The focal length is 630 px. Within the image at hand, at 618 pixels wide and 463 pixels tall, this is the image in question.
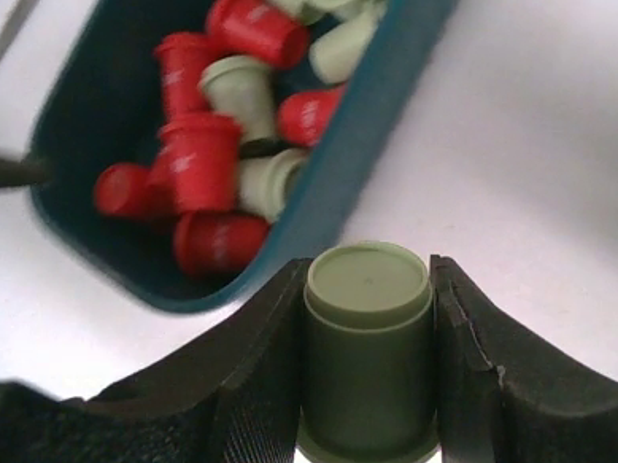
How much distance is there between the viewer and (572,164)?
250 millimetres

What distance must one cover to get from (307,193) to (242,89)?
0.302ft

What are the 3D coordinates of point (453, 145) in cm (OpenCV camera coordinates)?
(6.6, -3.9, 27.8)

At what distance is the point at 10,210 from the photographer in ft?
1.384

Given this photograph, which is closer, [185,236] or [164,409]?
[164,409]

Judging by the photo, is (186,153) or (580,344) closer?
(580,344)

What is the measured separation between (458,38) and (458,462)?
226 mm

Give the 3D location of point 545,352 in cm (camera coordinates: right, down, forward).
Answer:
(3.4, 1.7, 8.7)

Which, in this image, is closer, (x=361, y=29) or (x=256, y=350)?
(x=256, y=350)

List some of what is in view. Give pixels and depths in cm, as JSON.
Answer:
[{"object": "pale green capsule", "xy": [367, 349], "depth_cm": 11.8}, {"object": "basket", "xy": [407, 15], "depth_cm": 24.5}]

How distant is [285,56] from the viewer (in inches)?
12.39

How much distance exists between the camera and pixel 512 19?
0.901 ft

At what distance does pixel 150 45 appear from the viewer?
347mm

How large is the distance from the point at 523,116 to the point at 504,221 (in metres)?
0.048

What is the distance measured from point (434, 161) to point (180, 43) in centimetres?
14.8

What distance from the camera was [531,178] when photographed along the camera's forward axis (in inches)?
10.13

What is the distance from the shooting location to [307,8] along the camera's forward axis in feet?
1.021

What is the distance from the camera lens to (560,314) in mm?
242
